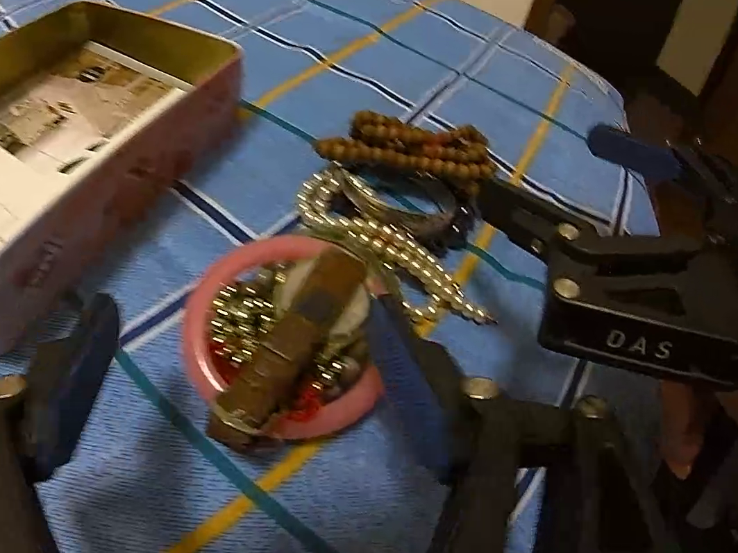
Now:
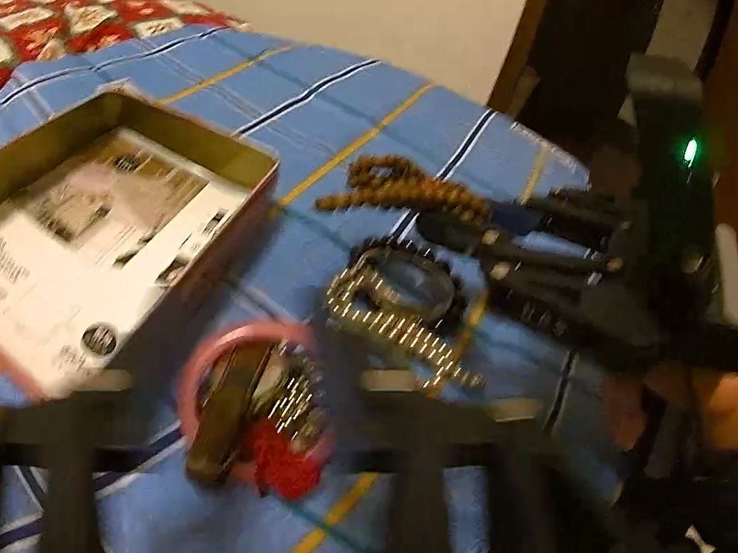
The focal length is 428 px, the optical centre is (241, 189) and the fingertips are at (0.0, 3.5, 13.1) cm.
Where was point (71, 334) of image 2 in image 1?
[2, 242]
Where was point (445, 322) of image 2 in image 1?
[442, 238]
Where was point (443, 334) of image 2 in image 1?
[440, 253]
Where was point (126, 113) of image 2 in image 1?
[95, 26]
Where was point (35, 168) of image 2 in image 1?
out of view
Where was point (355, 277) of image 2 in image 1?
[333, 180]
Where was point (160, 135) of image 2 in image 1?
[128, 45]
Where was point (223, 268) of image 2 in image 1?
[172, 172]
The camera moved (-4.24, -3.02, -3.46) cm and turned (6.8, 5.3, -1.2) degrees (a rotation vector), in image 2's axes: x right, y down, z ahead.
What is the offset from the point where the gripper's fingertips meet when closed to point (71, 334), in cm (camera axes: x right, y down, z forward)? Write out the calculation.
In image 1: (2, 242)
Lens distortion: too large to triangulate
Depth by eye ≈ 19.9 cm
Right of the camera ≈ -8.8 cm
Down from the camera ≈ 7.5 cm
From the fingertips = (right, down, depth) - fingertips = (-8.8, 7.5, 19.9) - (0.0, 3.5, 13.1) = (-8.8, 4.0, 6.8) cm
Is that point where the fingertips would close? no
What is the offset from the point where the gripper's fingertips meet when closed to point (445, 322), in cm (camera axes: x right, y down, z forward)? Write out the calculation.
In image 1: (442, 238)
Lens distortion: too large to triangulate
Depth by eye ≈ 22.5 cm
Right of the camera ≈ 12.1 cm
Down from the camera ≈ 7.9 cm
From the fingertips = (right, down, depth) - fingertips = (12.1, 7.9, 22.5) - (0.0, 3.5, 13.1) = (12.1, 4.4, 9.4) cm
Is that point where the fingertips would close? no
